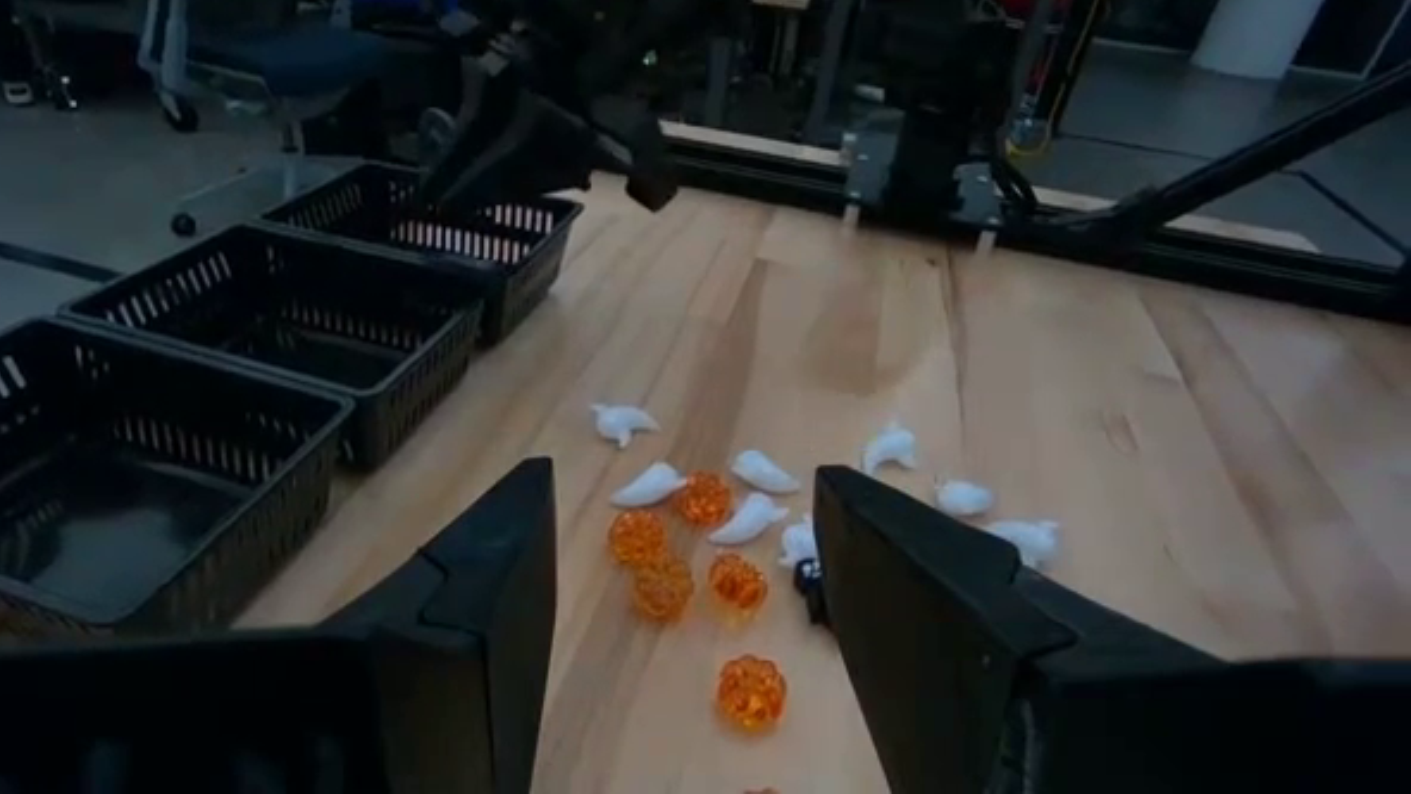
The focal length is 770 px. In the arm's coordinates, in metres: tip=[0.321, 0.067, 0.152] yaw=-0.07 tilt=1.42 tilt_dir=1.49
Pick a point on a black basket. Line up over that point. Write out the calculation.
Black basket: at (110, 468)
Where the gripper would land: below the image
Offset right in the image ≈ -0.225 m
Offset up in the image ≈ 0.172 m
Image right, in the arm's axes = (cos(yaw), sin(yaw)) = (cos(-0.07), sin(-0.07)) = (0.998, -0.070)
Image up, in the arm's axes = (-sin(yaw), cos(yaw)) = (0.070, 0.998)
Move = offset right * image right + offset up * image up = -0.225 * (0.998, -0.070) + 0.172 * (0.070, 0.998) = (-0.213, 0.187) m
Goal = tip + move = (0.321, 0.067) + (-0.213, 0.187) = (0.108, 0.254) m
Distance to move = sqrt((-0.213)^2 + 0.187^2) = 0.283 m
Already lined up (within 0.02 m)? 0.283 >= 0.02, so no
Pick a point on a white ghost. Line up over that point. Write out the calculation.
White ghost: at (651, 487)
Where the gripper would land: below the image
Offset right in the image ≈ 0.001 m
Offset up in the image ≈ 0.180 m
Image right, in the arm's axes = (cos(yaw), sin(yaw)) = (cos(-0.07), sin(-0.07)) = (0.998, -0.070)
Image up, in the arm's axes = (-sin(yaw), cos(yaw)) = (0.070, 0.998)
Move = offset right * image right + offset up * image up = 0.001 * (0.998, -0.070) + 0.180 * (0.070, 0.998) = (0.014, 0.180) m
Goal = tip + move = (0.321, 0.067) + (0.014, 0.180) = (0.335, 0.247) m
Distance to move = sqrt(0.014^2 + 0.180^2) = 0.181 m
Already lined up (within 0.02 m)? 0.181 >= 0.02, so no
